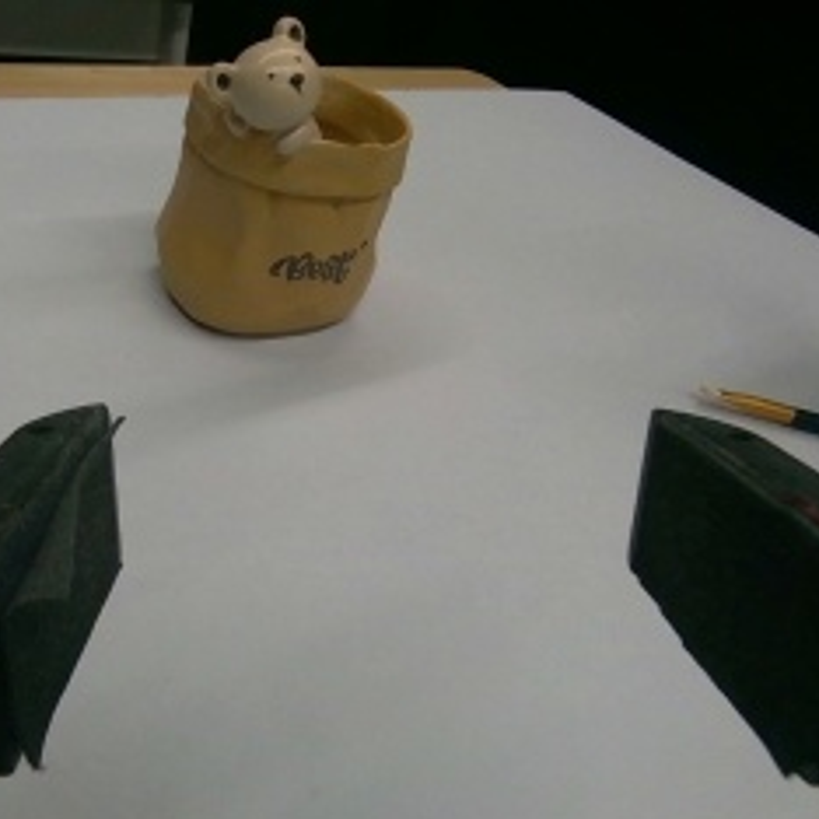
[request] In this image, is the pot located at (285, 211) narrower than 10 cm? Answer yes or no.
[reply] Yes
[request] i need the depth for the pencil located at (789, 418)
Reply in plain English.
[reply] I'd estimate 32.8 cm.
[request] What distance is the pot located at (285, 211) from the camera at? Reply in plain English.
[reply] 25.3 cm.
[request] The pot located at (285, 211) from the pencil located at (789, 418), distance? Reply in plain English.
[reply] 24.0 cm or so.
